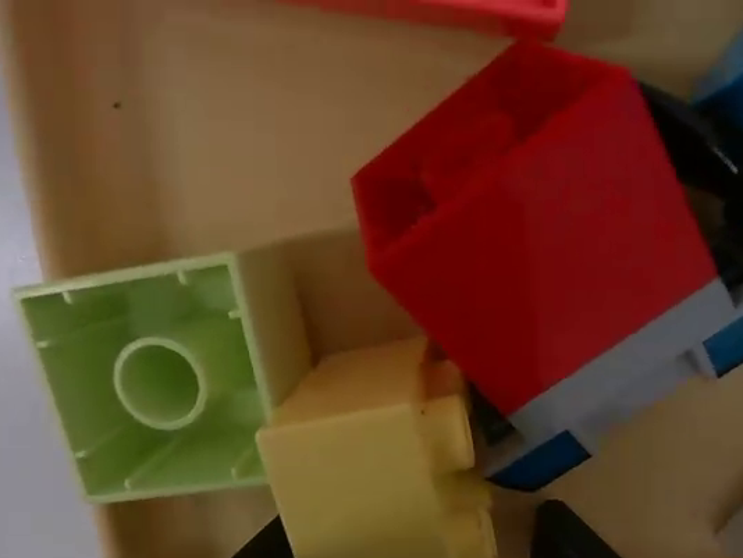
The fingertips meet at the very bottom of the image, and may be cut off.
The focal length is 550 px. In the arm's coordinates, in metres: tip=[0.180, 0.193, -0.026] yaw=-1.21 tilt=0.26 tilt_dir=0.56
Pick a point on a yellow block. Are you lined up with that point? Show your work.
Yellow block: pixel (366, 515)
Where the gripper would land: (423, 536)
Error right in the picture ≈ -0.005 m
Error up in the picture ≈ 0.018 m
Picture right, in the arm's axes = (cos(yaw), sin(yaw)) = (cos(-1.21), sin(-1.21)) = (0.353, -0.936)
Picture up, in the arm's axes = (-sin(yaw), cos(yaw)) = (0.936, 0.353)
Move = error right × picture right + error up × picture up = -0.005 × (0.353, -0.936) + 0.018 × (0.936, 0.353) = (0.015, 0.011) m
Goal = tip + move = (0.180, 0.193) + (0.015, 0.011) = (0.195, 0.204) m
Distance to move = √(0.015² + 0.011²) = 0.019 m
Lined up (within 0.02 m)? 0.019 < 0.02, so yes
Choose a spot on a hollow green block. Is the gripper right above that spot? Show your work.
Hollow green block: pixel (160, 384)
Where the gripper would land: (423, 536)
Error right in the picture ≈ -0.039 m
Error up in the picture ≈ 0.030 m
Picture right, in the arm's axes = (cos(yaw), sin(yaw)) = (cos(-1.21), sin(-1.21)) = (0.353, -0.936)
Picture up, in the arm's axes = (-sin(yaw), cos(yaw)) = (0.936, 0.353)
Move = error right × picture right + error up × picture up = -0.039 × (0.353, -0.936) + 0.030 × (0.936, 0.353) = (0.014, 0.047) m
Goal = tip + move = (0.180, 0.193) + (0.014, 0.047) = (0.194, 0.240) m
Distance to move = √(0.014² + 0.047²) = 0.049 m
Lined up (within 0.02 m)? 0.049 ≥ 0.02, so no
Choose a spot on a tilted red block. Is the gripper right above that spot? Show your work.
Tilted red block: pixel (562, 235)
Where the gripper would land: (423, 536)
Error right in the picture ≈ 0.017 m
Error up in the picture ≈ 0.051 m
Picture right, in the arm's axes = (cos(yaw), sin(yaw)) = (cos(-1.21), sin(-1.21)) = (0.353, -0.936)
Picture up, in the arm's axes = (-sin(yaw), cos(yaw)) = (0.936, 0.353)
Move = error right × picture right + error up × picture up = 0.017 × (0.353, -0.936) + 0.051 × (0.936, 0.353) = (0.054, 0.002) m
Goal = tip + move = (0.180, 0.193) + (0.054, 0.002) = (0.234, 0.195) m
Distance to move = √(0.054² + 0.002²) = 0.054 m
Lined up (within 0.02 m)? 0.054 ≥ 0.02, so no
